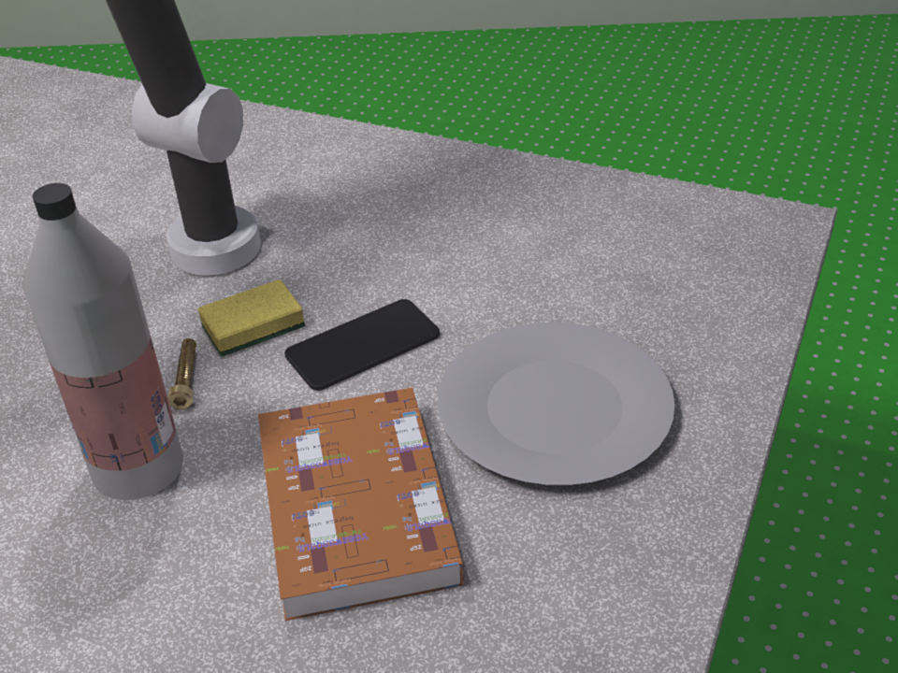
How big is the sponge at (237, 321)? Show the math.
True size ≈ 10.1 cm
Opposite edges: (206, 333), (295, 301)
Apparent size = √((295 - 206)² + (333 - 301)²) = 95 px
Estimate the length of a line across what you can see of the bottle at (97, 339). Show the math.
True size ≈ 8.6 cm
Opposite edges: (48, 356), (147, 323)
Apparent size = √((147 - 48)² + (356 - 323)²) = 104 px
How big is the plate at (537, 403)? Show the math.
True size ≈ 23.3 cm
Opposite edges: (437, 403), (673, 403)
Apparent size = 673 - 437 = 236 px
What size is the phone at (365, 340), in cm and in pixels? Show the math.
True size ≈ 15.6 cm
Opposite edges: (297, 371), (425, 315)
Apparent size = √((425 - 297)² + (371 - 315)²) = 140 px
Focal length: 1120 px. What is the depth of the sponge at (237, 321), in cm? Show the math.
Depth = focal length · true size / apparent size = 1120 · 10.1 / 95 = 119.1 cm
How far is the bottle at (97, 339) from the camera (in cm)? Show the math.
Depth = focal length · true size / apparent size = 1120 · 8.6 / 104 = 92.6 cm
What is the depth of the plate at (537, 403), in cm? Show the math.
Depth = focal length · true size / apparent size = 1120 · 23.3 / 236 = 110.6 cm
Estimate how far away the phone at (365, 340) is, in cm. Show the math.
Depth = focal length · true size / apparent size = 1120 · 15.6 / 140 = 124.8 cm
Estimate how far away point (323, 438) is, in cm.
105.5
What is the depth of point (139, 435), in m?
1.003
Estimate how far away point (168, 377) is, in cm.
117.6
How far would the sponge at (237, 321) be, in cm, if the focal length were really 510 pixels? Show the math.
Depth = focal length · true size / apparent size = 510 · 10.1 / 95 = 54.2 cm
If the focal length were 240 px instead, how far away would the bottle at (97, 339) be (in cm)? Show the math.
Depth = focal length · true size / apparent size = 240 · 8.6 / 104 = 19.8 cm
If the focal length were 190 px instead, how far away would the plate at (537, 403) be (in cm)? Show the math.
Depth = focal length · true size / apparent size = 190 · 23.3 / 236 = 18.8 cm
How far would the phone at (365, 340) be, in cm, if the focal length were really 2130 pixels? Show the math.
Depth = focal length · true size / apparent size = 2130 · 15.6 / 140 = 237.3 cm
